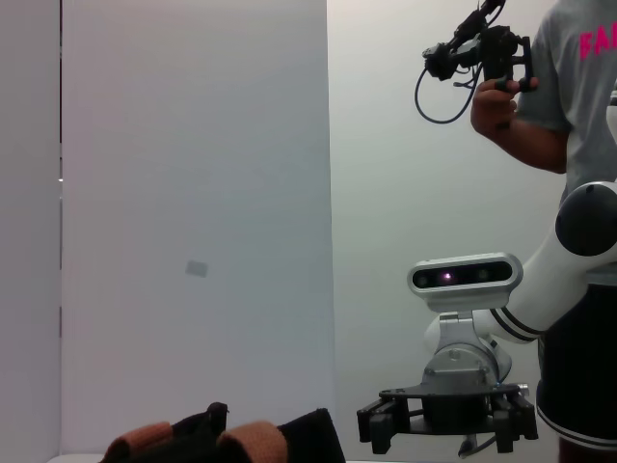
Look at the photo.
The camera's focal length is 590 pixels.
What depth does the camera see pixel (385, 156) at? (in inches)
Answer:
about 75.3 inches
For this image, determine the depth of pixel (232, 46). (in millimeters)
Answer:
about 811 millimeters
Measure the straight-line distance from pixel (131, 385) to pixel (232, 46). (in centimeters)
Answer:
about 47.9 centimeters
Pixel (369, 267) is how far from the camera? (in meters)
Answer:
about 1.901 meters
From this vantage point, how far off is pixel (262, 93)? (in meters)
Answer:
about 0.809 meters
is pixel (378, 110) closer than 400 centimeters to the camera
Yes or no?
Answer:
yes
